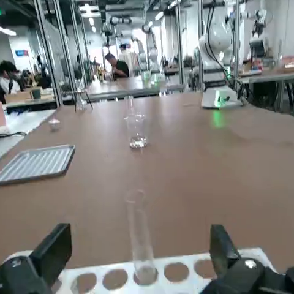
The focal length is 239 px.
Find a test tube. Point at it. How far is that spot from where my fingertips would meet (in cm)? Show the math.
Where the fingertips would meet: pixel (142, 227), depth: about 15.6 cm
Test tube: pixel (137, 214), depth: about 19.0 cm
Ahead = object depth - fingertip depth = 19.0 - 15.6 = 3.4 cm
Right of the fingertips: about -0.6 cm
Down from the fingertips: about 0.1 cm
Total distance = sqrt(ahead^2 + right^2 + down^2) = sqrt(3.4^2 + (-0.6)^2 + 0.1^2) = 3.5 cm
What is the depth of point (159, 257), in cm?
35.9
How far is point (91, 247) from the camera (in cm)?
39.1
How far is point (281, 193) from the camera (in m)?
0.49
